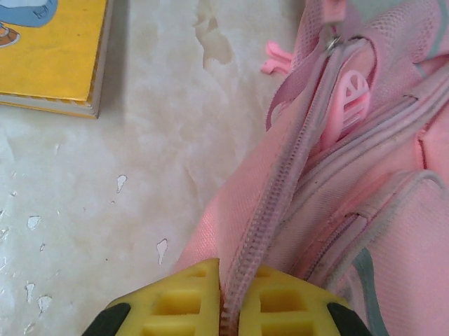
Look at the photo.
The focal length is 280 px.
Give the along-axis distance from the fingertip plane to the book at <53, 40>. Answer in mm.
107 mm.
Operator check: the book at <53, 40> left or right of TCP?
Left.
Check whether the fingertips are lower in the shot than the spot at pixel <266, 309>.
No.
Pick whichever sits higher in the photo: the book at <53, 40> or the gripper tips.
The book at <53, 40>.
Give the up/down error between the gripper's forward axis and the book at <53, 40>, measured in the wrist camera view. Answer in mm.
Up by 72 mm.
